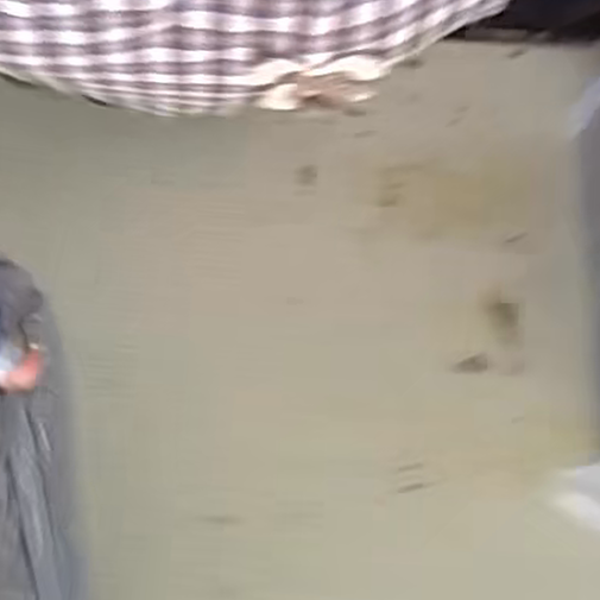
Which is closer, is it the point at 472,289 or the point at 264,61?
the point at 264,61

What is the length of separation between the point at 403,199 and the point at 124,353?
0.175 metres

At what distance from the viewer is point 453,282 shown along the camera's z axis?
19.54 inches

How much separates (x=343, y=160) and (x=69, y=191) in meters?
0.157

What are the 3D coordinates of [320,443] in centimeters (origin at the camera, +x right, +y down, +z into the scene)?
(1.1, 7.3, 46.9)

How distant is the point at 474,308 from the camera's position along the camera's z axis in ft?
1.614

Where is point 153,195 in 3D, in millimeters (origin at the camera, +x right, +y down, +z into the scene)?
(-83, -59, 516)

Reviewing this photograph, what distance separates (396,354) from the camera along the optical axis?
18.99 inches

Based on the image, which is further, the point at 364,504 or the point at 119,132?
the point at 119,132

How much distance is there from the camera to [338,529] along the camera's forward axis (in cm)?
45.5

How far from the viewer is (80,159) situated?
1.714ft

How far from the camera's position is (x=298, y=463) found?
1.532 feet

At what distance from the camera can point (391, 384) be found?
0.478 metres

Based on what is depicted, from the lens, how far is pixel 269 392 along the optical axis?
0.480 metres

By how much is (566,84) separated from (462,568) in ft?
0.958

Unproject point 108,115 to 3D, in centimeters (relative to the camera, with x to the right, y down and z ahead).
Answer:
(-11.0, -10.6, 52.3)

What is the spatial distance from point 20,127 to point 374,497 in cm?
28.4

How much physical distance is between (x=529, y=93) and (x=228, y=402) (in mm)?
254

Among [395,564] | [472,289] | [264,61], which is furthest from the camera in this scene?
[472,289]

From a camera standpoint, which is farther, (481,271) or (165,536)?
(481,271)

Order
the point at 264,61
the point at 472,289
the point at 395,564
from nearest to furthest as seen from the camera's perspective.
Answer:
the point at 264,61 < the point at 395,564 < the point at 472,289

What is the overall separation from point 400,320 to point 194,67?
0.680 feet

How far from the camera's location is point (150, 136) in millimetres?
520
